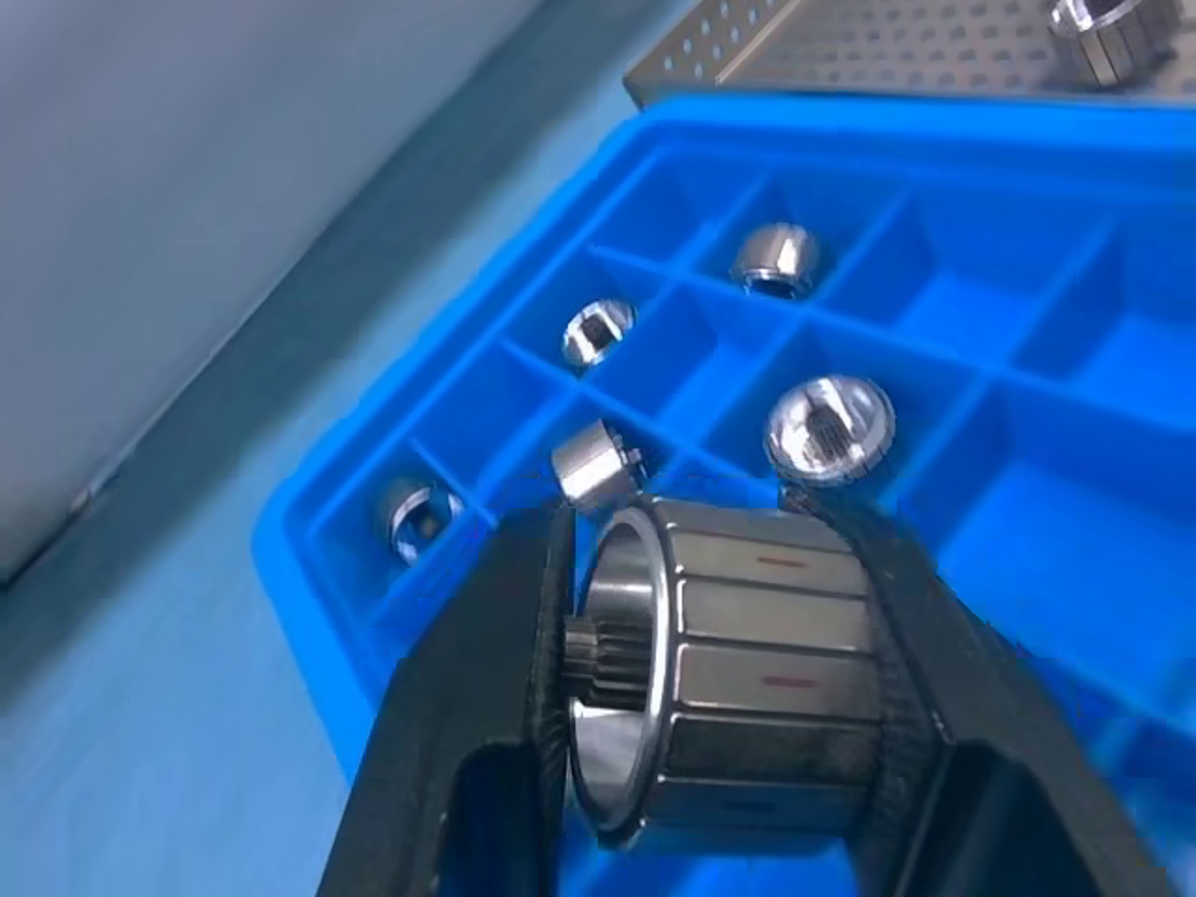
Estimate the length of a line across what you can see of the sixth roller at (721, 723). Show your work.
Real span ≈ 3.3 cm
Opposite edges: (718, 848), (728, 508)
Span in pixels = √((728 - 718)² + (848 - 508)²) = 340 px
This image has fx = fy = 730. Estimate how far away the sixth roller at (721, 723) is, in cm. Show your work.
Depth = focal length × real span / span in pixels = 730 × 3.3 / 340 = 7.1 cm
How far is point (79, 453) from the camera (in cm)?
52.3
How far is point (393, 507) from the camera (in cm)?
27.0
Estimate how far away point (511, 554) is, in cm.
7.7
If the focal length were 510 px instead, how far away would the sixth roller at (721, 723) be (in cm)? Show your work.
Depth = focal length × real span / span in pixels = 510 × 3.3 / 340 = 5.0 cm
